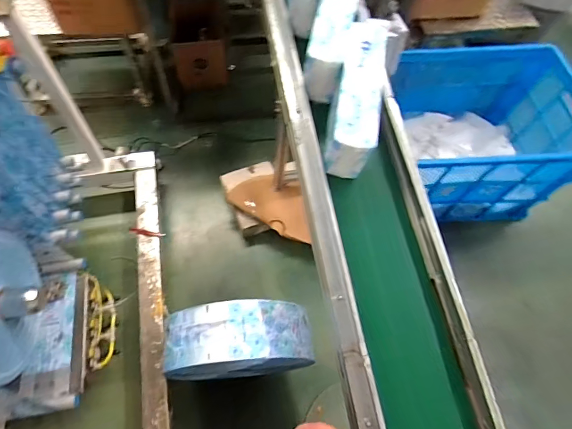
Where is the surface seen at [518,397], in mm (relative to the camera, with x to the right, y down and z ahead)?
(858, 684, 1500)

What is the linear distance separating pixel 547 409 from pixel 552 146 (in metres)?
1.026

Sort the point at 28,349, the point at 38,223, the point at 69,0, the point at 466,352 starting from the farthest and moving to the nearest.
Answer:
the point at 69,0, the point at 38,223, the point at 28,349, the point at 466,352

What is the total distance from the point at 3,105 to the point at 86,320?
0.751 m

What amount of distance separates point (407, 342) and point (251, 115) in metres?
1.493

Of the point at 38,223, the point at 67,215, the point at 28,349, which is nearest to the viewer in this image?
the point at 28,349

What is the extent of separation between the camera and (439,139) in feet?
6.153

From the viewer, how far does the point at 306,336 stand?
46.04 inches

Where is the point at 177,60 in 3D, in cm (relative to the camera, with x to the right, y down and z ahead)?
(-63.0, -88.5, 205.3)

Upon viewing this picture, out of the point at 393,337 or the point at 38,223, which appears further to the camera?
the point at 38,223

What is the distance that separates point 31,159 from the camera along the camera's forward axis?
1071mm

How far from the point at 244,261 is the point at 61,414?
90.2 centimetres

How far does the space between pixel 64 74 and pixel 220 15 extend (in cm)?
88.8

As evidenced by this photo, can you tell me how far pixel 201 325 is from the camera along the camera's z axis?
103.5 cm

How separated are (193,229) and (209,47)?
103.6 centimetres

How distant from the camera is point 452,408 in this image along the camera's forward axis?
0.821 metres

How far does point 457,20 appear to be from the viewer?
1705mm

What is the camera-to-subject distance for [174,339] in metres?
1.067

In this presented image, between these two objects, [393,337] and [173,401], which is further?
[173,401]

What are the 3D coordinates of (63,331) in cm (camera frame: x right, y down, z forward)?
(-77.5, 40.5, 121.0)

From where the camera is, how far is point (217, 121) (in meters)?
2.038

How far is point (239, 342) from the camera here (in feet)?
3.300

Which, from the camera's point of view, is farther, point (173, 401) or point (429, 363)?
point (173, 401)
